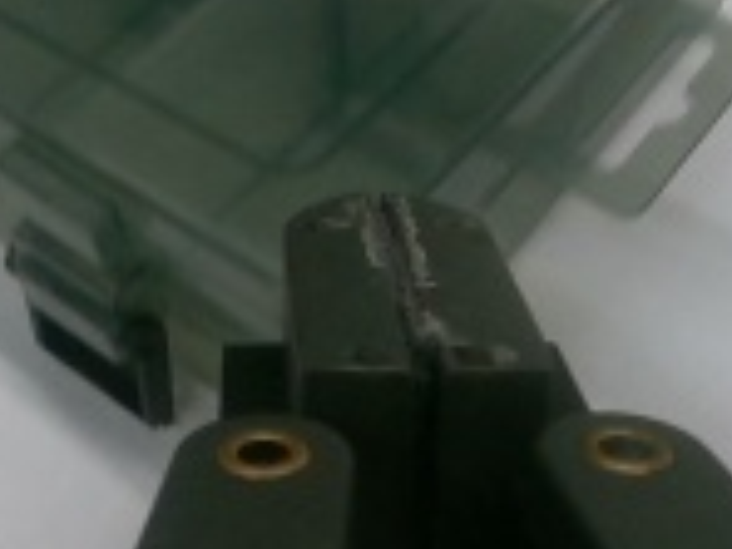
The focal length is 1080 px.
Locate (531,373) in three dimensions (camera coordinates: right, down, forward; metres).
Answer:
(0.012, 0.008, 0.082)

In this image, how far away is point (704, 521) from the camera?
0.07 m

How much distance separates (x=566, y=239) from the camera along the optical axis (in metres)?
0.19

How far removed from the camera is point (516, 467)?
3.23 inches

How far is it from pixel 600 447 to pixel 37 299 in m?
0.10

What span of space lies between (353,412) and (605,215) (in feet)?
0.39

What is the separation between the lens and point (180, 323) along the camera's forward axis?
155 millimetres

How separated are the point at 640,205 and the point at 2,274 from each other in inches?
4.47

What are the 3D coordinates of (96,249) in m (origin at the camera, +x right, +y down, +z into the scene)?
(-0.037, -0.003, 0.145)

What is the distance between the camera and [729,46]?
8.48 inches

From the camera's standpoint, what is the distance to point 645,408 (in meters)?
0.17

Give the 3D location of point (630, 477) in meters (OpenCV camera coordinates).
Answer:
(0.018, 0.014, 0.076)

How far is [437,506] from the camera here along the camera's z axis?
0.08m

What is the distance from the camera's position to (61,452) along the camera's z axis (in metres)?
0.17

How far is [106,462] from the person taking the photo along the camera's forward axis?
16.5cm
